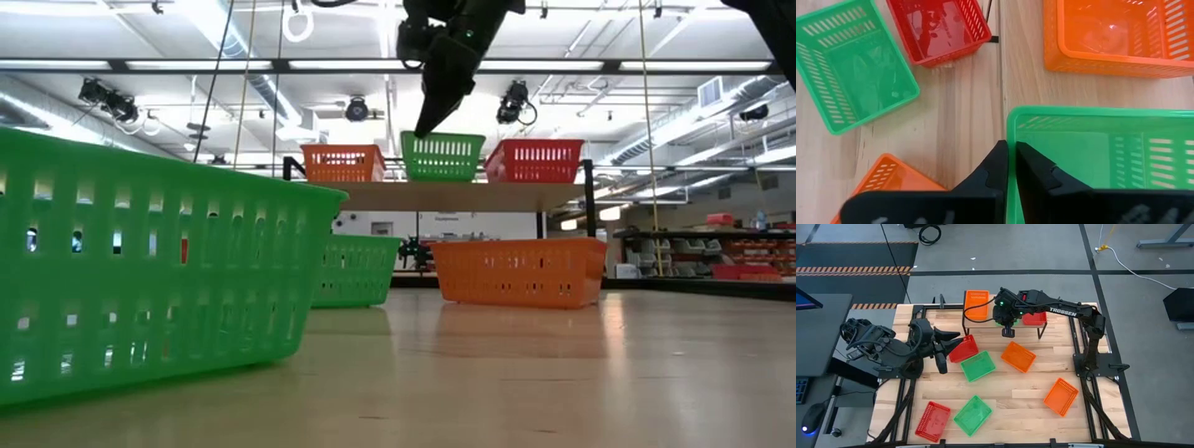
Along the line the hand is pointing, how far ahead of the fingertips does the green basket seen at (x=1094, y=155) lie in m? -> about 0.062 meters
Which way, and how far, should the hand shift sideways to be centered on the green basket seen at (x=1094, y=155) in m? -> right by 0.082 meters
